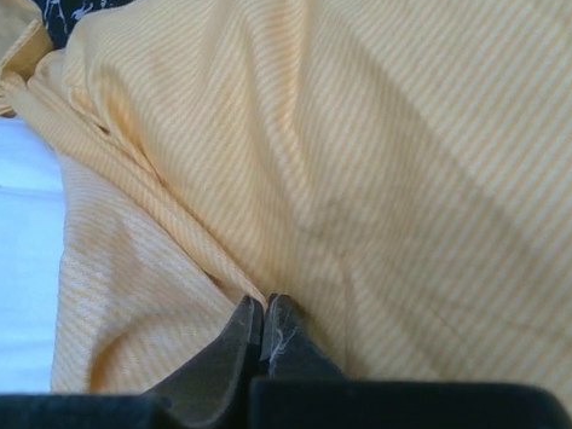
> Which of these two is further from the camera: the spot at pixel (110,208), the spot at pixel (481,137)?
the spot at pixel (110,208)
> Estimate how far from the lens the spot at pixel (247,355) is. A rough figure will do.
96 mm
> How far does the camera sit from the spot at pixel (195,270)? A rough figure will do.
159 mm
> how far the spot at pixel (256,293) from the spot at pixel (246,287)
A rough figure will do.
4 mm
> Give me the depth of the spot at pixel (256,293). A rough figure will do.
146 mm
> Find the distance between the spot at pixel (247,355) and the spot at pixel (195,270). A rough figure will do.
66 mm
